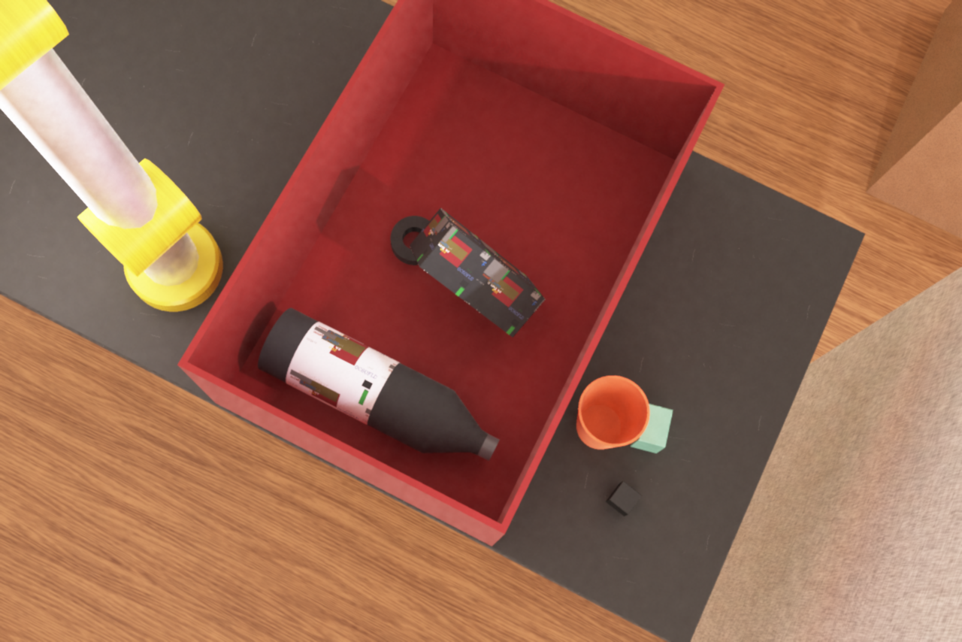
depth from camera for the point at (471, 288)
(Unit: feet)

4.3 feet

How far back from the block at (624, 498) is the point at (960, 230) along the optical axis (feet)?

3.0 feet

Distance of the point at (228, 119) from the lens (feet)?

4.8 feet

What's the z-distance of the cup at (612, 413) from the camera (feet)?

4.6 feet

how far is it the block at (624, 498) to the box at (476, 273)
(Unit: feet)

1.1 feet

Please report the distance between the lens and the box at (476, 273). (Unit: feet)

4.2 feet

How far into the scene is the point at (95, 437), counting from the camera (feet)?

6.8 feet

